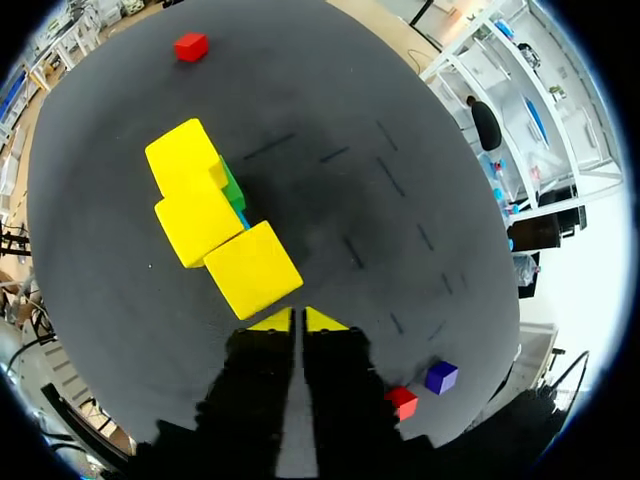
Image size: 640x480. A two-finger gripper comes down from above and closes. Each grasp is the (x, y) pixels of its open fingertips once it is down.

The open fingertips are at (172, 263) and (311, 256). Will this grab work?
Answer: Yes

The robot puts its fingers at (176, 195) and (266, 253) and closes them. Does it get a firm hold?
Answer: No

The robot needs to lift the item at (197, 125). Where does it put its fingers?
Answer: [[173, 252], [266, 194]]

